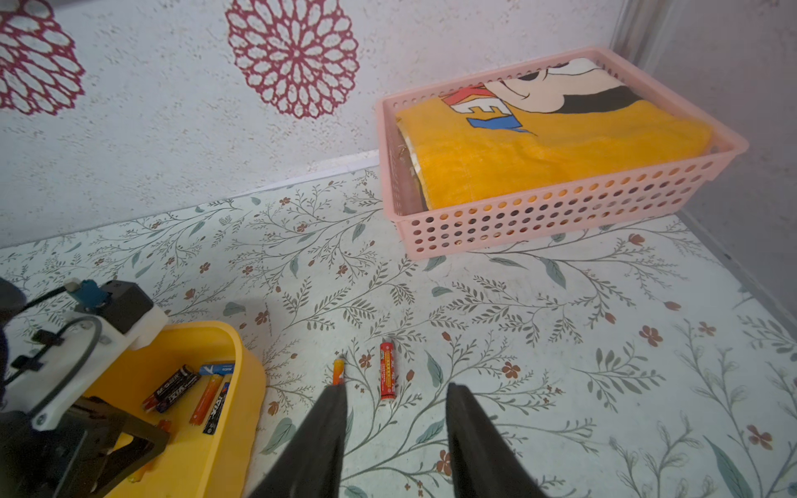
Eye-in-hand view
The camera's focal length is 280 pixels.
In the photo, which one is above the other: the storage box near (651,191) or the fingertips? the storage box near (651,191)
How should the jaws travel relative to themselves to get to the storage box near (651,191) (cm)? 26.0 to the right, then 0.6 up, then 21.6 forward
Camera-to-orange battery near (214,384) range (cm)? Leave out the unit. 28.9
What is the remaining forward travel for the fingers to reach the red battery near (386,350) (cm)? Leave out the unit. 13.9
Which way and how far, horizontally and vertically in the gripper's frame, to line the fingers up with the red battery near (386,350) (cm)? 1.0 to the left, then 12.2 down
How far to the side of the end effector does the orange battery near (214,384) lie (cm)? 18.9 to the left
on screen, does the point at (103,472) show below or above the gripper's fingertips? below
